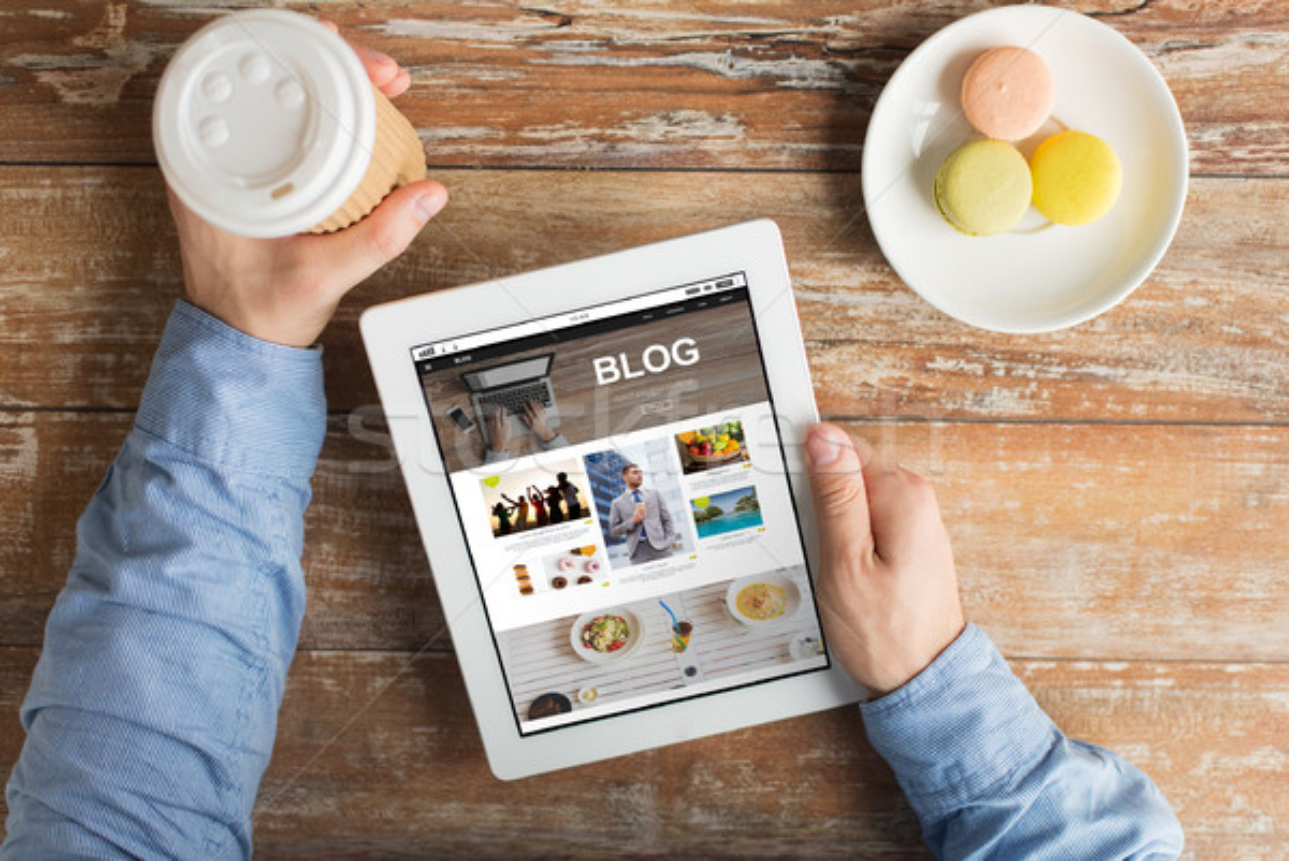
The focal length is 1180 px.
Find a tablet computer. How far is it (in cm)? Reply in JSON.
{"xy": [615, 497], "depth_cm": 57.5}
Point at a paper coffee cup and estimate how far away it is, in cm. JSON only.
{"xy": [278, 127], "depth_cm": 48.2}
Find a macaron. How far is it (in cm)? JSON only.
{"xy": [982, 187], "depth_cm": 58.1}
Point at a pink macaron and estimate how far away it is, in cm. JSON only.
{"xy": [1008, 93], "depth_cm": 57.8}
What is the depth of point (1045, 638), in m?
0.659
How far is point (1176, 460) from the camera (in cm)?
64.7
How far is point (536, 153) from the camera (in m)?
0.631
